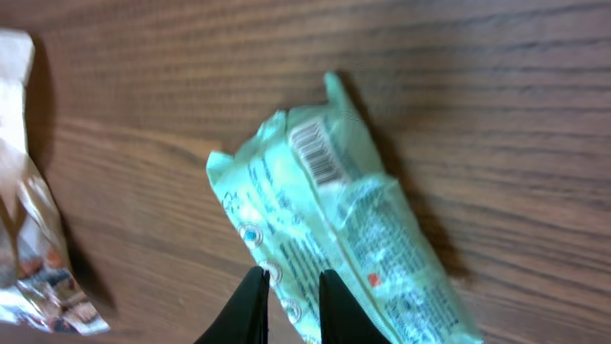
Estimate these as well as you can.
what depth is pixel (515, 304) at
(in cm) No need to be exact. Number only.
14
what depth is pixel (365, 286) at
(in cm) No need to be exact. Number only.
11
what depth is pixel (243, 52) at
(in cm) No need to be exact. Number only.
14
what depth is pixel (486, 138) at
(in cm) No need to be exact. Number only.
12
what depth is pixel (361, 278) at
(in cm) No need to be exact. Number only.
11
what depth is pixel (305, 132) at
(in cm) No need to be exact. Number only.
10
